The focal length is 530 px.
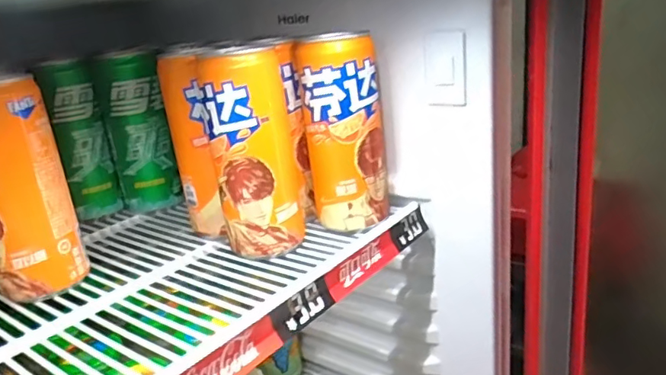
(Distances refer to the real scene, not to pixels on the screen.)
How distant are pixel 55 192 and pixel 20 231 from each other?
0.104 ft

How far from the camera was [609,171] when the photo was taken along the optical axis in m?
1.396

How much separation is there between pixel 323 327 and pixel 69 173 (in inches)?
11.27

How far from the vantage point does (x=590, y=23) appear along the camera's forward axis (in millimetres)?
331

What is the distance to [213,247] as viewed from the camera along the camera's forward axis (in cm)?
41.3

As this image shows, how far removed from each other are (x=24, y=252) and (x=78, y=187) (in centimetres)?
14.5

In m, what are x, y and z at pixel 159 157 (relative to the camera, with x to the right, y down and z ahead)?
(-0.157, -0.027, 0.477)

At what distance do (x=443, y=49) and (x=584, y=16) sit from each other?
0.093m

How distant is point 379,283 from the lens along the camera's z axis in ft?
1.570

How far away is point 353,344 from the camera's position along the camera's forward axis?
1.730 feet

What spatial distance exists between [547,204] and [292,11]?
260 mm

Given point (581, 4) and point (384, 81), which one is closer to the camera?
point (581, 4)

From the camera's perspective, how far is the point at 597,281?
1.587 meters

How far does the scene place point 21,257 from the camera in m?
0.339

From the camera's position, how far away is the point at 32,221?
33.8cm

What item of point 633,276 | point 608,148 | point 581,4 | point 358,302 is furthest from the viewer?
point 633,276

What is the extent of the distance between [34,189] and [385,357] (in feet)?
1.093

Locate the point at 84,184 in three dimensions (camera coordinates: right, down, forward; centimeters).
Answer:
(-22.5, -0.2, 47.7)

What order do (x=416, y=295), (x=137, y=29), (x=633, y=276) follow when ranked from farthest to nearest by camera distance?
(x=633, y=276)
(x=137, y=29)
(x=416, y=295)

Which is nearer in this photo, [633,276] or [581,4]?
[581,4]

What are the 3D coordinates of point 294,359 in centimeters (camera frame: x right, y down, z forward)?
(-4.0, 18.0, 54.9)

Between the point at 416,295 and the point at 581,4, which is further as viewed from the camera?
the point at 416,295

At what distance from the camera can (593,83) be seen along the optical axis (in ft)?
1.126
